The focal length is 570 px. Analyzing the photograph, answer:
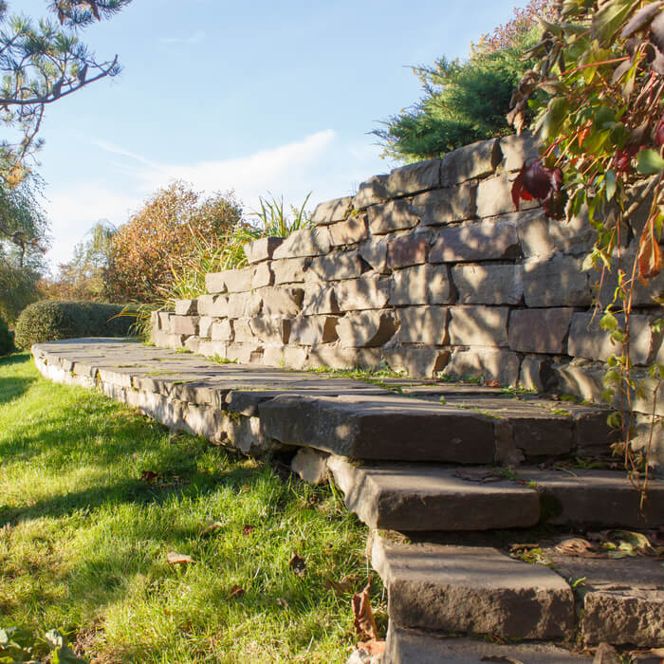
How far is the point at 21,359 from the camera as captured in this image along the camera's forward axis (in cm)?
1208

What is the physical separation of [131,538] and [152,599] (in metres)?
0.45

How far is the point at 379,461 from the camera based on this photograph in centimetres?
223

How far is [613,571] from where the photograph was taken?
5.59 ft

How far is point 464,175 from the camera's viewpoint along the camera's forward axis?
3.68 metres

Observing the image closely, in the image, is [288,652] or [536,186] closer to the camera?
[288,652]

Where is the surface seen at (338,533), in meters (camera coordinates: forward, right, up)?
(2.27, 0.02, -0.80)

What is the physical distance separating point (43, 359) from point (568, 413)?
7972 millimetres

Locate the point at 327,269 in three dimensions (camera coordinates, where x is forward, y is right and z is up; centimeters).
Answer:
(483, -4, 53)

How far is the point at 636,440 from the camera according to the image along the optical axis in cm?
249

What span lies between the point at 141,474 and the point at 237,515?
0.95 m

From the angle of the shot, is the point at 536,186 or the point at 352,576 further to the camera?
the point at 536,186

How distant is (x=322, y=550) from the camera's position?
2191mm

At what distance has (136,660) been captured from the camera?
1.83 metres

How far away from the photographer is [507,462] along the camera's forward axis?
7.67 feet

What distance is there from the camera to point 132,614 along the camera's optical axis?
2004 mm

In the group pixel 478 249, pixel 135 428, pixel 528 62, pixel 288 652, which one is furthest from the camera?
pixel 528 62

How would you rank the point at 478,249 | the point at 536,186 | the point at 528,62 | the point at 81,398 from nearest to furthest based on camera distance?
the point at 536,186 → the point at 478,249 → the point at 81,398 → the point at 528,62

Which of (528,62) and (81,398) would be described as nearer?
(81,398)

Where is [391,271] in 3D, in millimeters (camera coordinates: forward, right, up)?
(4266, 443, 450)

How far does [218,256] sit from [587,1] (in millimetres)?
5716

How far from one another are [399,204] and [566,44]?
1828 mm

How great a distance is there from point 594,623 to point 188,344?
20.7ft
